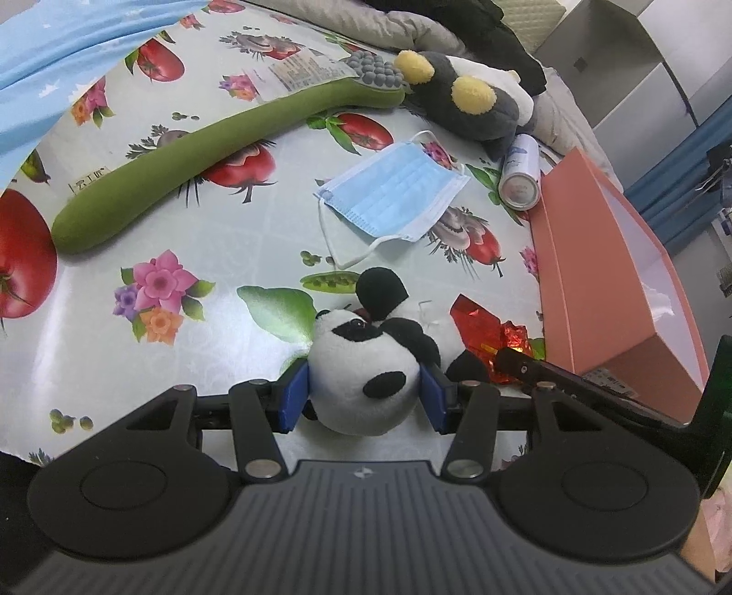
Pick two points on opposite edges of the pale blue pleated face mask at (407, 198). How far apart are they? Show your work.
Physical span: about 9.3 cm
Edges: (358, 163), (437, 220)
Span in the image = sqrt((437 - 358)^2 + (220 - 163)^2) = 97 px
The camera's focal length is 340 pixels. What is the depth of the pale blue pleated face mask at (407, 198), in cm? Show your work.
Distance from the camera = focal length * physical span / span in the image = 340 * 9.3 / 97 = 32.6 cm
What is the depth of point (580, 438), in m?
0.060
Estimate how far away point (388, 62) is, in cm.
38.8
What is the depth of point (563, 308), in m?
0.309
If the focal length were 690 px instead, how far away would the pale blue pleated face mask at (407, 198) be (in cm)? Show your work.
Distance from the camera = focal length * physical span / span in the image = 690 * 9.3 / 97 = 66.2 cm
